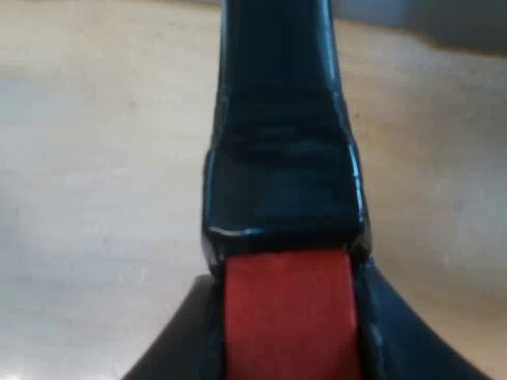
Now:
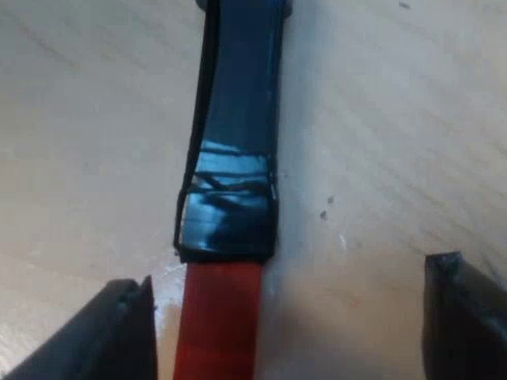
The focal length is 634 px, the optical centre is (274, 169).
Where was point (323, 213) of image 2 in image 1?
out of view
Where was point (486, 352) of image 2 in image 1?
on the gripper
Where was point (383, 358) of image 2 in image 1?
out of view
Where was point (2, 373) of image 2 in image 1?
out of view
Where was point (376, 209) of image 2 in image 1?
out of view
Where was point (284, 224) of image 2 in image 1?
out of view
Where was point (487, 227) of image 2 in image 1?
out of view
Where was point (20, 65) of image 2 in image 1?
out of view
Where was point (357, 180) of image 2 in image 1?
out of view
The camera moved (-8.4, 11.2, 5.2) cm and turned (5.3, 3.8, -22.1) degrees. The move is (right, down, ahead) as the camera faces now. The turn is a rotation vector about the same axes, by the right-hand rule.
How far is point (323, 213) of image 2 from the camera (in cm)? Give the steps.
Same point in image 1: out of view, so can't triangulate
Estimated depth: about 18.7 cm
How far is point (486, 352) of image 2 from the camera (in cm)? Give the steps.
Same point in image 1: it moves with the camera, so can't triangulate
Estimated depth: about 9.3 cm
